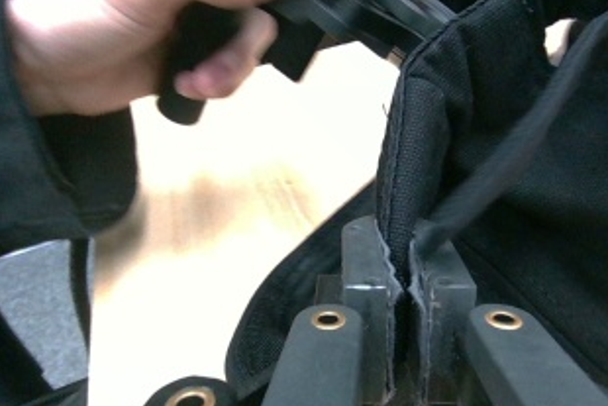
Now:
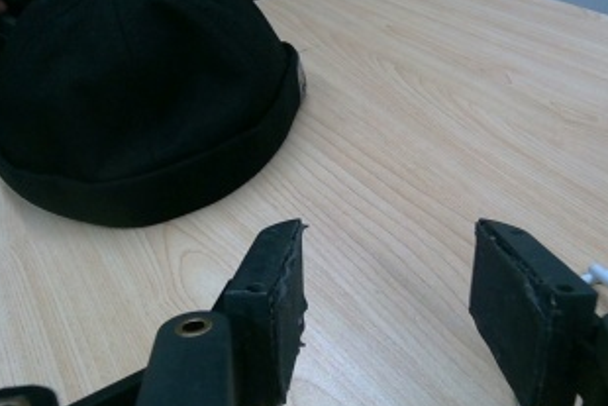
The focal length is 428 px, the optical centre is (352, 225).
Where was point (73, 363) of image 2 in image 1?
out of view
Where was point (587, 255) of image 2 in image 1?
out of view
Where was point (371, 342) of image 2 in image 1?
out of view
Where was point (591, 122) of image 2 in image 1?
out of view
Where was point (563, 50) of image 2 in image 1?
out of view
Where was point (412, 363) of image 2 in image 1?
out of view
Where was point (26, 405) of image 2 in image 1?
on the gripper
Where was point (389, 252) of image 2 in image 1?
out of view
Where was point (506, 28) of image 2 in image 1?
out of view
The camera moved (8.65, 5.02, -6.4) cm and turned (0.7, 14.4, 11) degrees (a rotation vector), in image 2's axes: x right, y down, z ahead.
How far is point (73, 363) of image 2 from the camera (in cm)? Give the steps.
Same point in image 1: out of view, so can't triangulate
Depth by eye ≈ 19.2 cm
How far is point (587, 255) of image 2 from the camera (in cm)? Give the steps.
Same point in image 1: out of view, so can't triangulate
Depth by eye ≈ 22.4 cm
